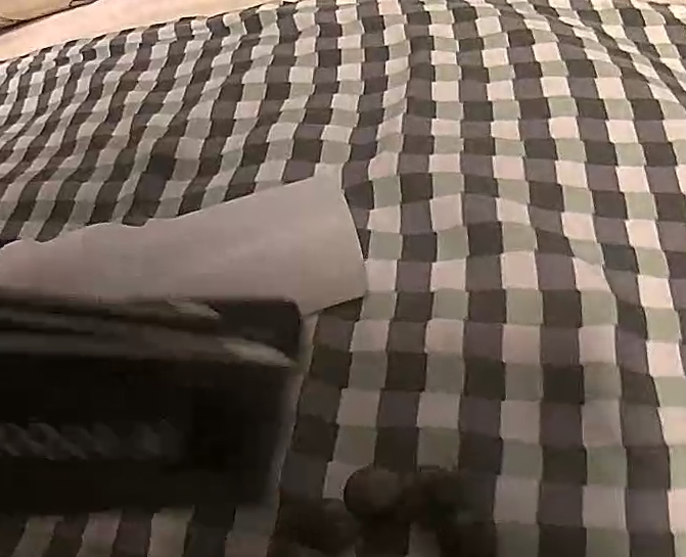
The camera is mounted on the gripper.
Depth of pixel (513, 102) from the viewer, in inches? About 8.0 in.
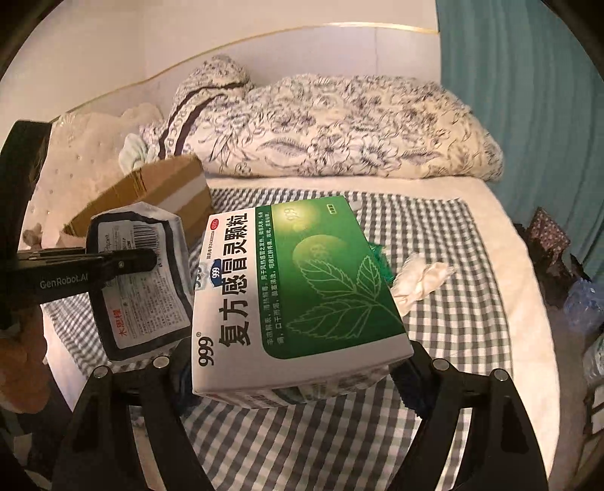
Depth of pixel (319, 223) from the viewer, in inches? About 4.1 in.
